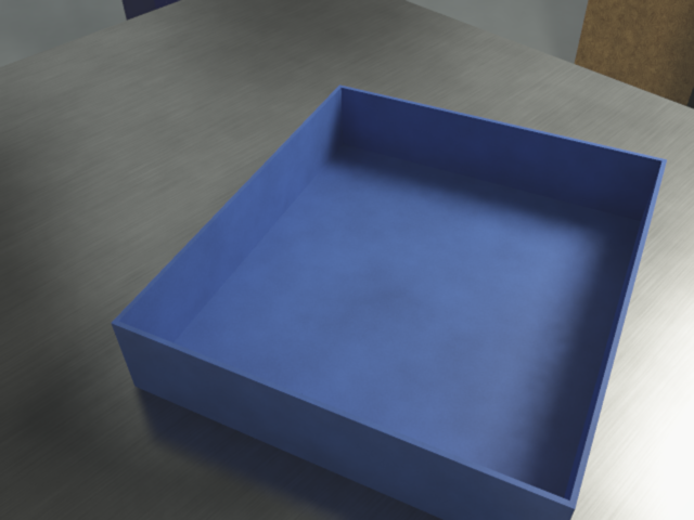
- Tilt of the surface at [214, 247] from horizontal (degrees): 90
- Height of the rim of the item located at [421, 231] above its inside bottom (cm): 4.4
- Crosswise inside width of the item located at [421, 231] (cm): 20.1
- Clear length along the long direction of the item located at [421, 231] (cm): 22.6
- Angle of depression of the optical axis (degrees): 43
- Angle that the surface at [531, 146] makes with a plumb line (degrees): 0
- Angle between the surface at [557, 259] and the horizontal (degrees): 0
